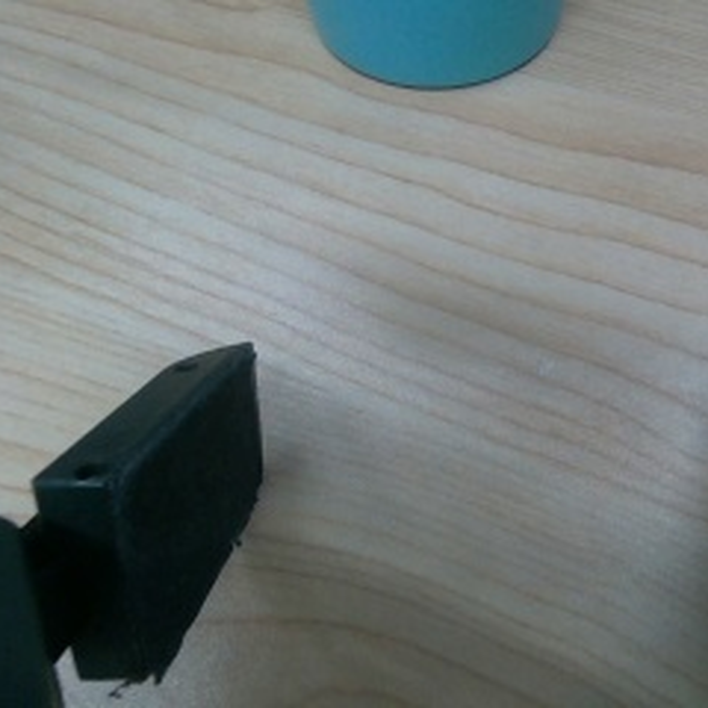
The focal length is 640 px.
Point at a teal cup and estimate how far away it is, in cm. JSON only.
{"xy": [441, 33], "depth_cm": 12.9}
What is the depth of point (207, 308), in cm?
11.8
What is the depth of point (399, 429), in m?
0.106
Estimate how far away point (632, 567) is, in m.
0.095
